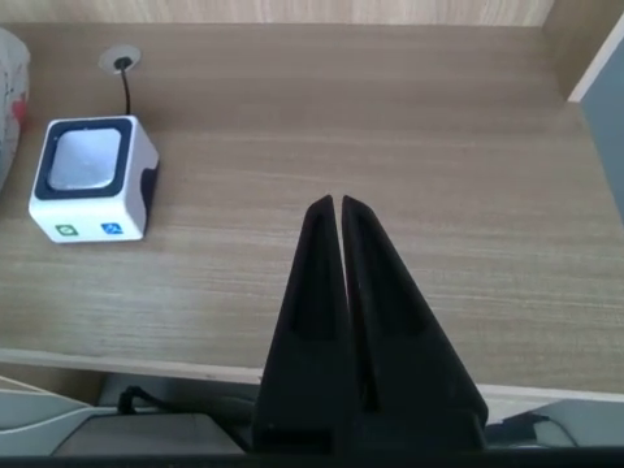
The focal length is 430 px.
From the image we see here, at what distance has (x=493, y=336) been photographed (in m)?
0.394

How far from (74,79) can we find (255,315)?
0.418 m

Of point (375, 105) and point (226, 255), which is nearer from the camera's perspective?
point (226, 255)

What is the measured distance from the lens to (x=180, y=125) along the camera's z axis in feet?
1.694

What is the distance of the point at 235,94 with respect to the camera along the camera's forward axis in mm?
544

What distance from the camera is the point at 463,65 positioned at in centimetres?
57.4

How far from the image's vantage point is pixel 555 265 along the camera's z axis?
426 millimetres

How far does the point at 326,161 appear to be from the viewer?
49.1 cm

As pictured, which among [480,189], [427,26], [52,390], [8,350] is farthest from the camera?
[52,390]

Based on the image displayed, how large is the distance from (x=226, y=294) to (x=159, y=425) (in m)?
0.727

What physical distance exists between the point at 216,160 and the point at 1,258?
241 millimetres

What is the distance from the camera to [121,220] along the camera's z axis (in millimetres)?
412

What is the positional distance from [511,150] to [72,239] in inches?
19.47

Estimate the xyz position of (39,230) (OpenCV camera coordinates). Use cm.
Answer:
(-28.6, -0.4, 43.9)

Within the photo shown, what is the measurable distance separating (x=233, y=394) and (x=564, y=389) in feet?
2.588

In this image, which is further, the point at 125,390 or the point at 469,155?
the point at 125,390

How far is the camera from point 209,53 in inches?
22.98

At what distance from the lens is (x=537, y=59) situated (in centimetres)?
57.2

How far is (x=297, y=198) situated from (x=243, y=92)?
178mm

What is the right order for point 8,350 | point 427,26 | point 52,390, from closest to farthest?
point 8,350 → point 427,26 → point 52,390

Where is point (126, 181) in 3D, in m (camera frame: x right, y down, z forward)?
(-0.179, -0.051, 0.405)

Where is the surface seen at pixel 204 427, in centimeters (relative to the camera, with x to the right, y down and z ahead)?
(-24.3, 43.6, 95.8)

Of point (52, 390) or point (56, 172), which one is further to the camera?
point (52, 390)
